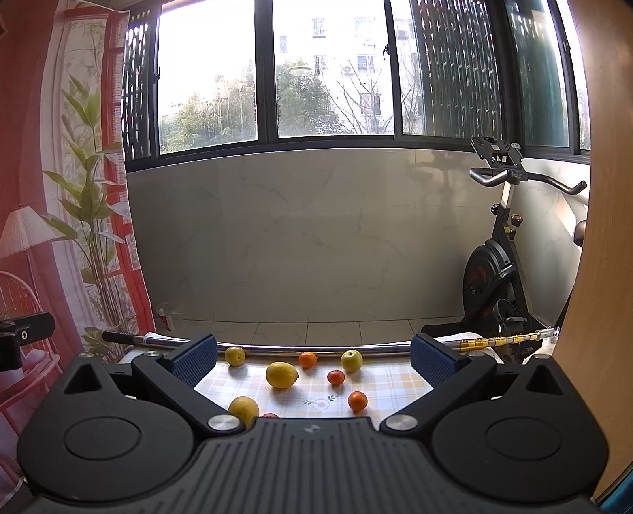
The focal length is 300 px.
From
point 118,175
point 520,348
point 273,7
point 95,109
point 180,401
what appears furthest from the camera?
point 273,7

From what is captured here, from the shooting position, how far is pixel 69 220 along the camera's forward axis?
2.429 feet

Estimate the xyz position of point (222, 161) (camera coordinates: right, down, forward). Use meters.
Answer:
(-0.498, -0.511, 1.509)

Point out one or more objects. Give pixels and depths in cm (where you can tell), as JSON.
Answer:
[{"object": "big lemon", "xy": [282, 374], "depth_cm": 55.5}, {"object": "exercise bike", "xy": [496, 277], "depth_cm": 112.5}, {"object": "metal rod", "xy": [305, 351], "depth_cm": 67.0}, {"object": "wooden panel", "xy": [609, 237]}, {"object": "checked tablecloth", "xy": [387, 383], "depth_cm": 56.9}]

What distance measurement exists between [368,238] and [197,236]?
37.70 inches

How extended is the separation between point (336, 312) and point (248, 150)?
1.035m

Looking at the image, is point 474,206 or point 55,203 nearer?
point 55,203

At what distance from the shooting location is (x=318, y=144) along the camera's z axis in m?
1.510

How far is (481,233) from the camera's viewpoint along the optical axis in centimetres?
154.0

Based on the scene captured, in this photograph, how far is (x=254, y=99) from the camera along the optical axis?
5.081ft

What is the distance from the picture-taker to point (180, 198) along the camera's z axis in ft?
5.183

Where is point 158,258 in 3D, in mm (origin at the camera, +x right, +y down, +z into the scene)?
(-970, 3, 1689)

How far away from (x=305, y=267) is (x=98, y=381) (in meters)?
1.597

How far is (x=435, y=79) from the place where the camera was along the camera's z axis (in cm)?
148.9

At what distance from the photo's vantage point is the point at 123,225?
0.987 metres

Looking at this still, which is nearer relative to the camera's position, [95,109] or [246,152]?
[95,109]

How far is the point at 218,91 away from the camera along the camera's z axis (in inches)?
60.64

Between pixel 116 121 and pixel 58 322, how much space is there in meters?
0.757
